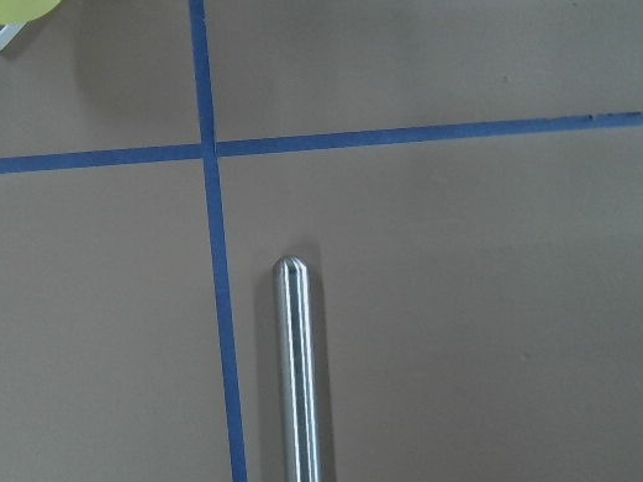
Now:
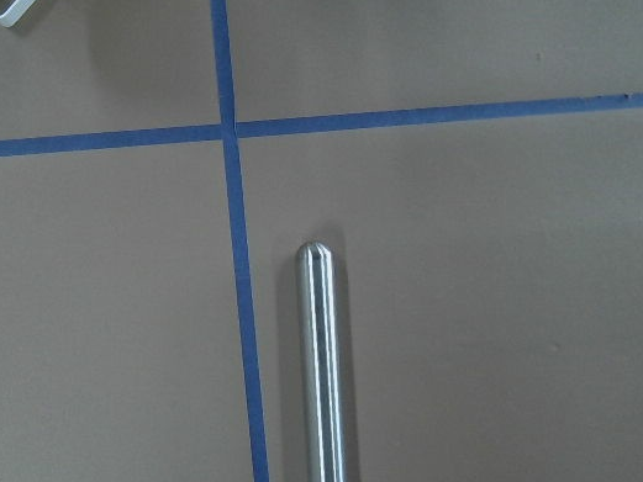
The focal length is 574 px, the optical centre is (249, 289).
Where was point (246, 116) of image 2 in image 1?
[225, 136]
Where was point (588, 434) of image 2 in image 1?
[556, 442]
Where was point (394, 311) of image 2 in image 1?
[368, 323]
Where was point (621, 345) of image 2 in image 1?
[588, 356]
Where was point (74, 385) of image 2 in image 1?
[59, 394]
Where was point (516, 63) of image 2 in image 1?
[484, 86]
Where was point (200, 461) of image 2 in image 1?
[181, 468]
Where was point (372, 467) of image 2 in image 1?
[347, 474]
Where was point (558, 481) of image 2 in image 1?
out of view
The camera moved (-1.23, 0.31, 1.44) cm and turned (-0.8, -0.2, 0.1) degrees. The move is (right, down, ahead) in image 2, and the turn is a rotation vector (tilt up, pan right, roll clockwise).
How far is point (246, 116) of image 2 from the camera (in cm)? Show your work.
In image 1: (225, 136)
Lens distortion: small
Corrected for the turn = (225, 136) rotated by (0.8, 0.2, -0.1) degrees = (227, 127)
Shift in x = 227 - 246 = -19 px
Pixels from centre = 227 - 249 = -22 px
Depth = (focal length * move right - pixels from centre * move ahead) / shift = (574 * (-1.23) - (-22) * 1.44) / (-19) = (-706.02 - (-31.68)) / (-19) = -674.34 / (-19) = 35.5 cm
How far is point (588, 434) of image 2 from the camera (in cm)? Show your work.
In image 1: (556, 442)
Lens distortion: small
Corrected for the turn = (556, 442) rotated by (0.8, 0.2, -0.1) degrees = (558, 433)
Shift in x = 558 - 588 = -30 px
Pixels from centre = 558 - 249 = 309 px
Depth = (focal length * move right - pixels from centre * move ahead) / shift = (574 * (-1.23) - 309 * 1.44) / (-30) = (-706.02 - 444.96) / (-30) = -1150.98 / (-30) = 38.4 cm
